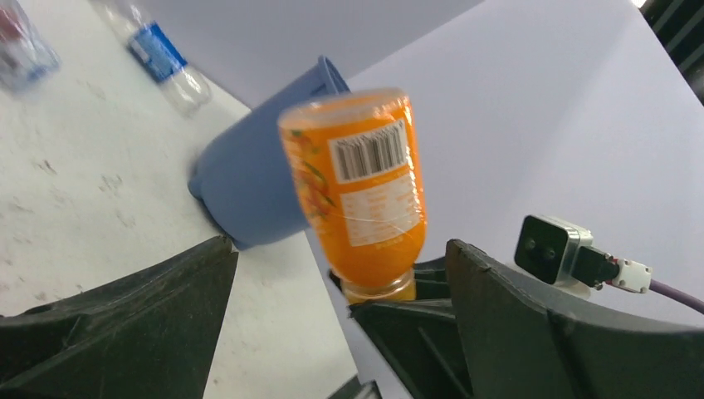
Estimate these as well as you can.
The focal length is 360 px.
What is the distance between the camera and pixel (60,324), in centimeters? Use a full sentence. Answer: The distance from the camera to pixel (60,324) is 6.1 cm.
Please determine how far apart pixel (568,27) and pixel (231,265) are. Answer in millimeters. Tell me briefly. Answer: Straight-line distance, pixel (568,27) to pixel (231,265): 1006 mm.
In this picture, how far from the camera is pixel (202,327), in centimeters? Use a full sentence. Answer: The camera sees pixel (202,327) at a depth of 11.8 cm.
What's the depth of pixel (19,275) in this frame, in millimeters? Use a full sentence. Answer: Along the camera's viewing axis, pixel (19,275) is 292 mm out.
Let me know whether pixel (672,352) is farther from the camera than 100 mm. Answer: no
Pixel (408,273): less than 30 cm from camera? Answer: yes
